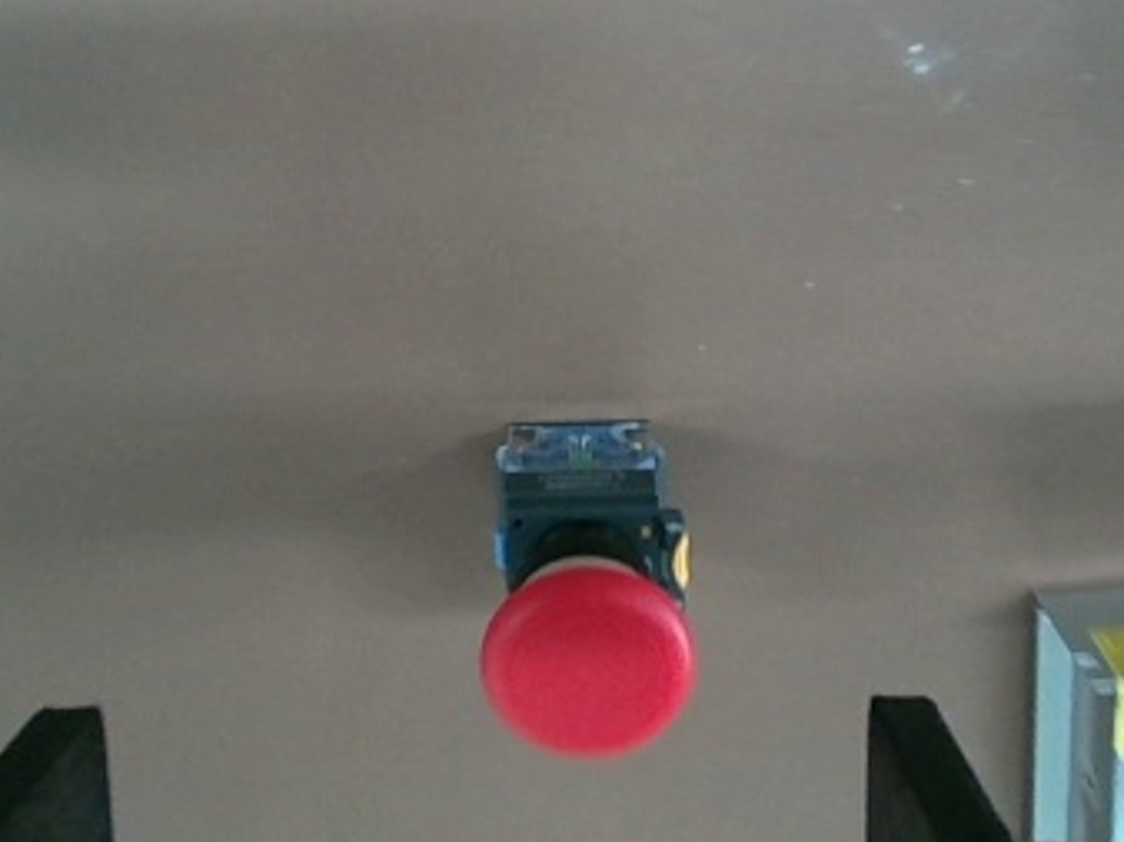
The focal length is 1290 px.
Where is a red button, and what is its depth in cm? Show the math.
Pixel: (590, 660)
Opposite edges: (483, 662), (693, 662)
Size in pixels = 693 − 483 = 210 px
Real size ≈ 3.7 cm
Distance from the camera = focal length × real size / size in pixels = 1290 × 3.7 / 210 = 22.7 cm
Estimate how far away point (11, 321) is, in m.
0.287
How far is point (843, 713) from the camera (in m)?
0.322
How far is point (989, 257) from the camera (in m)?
0.288
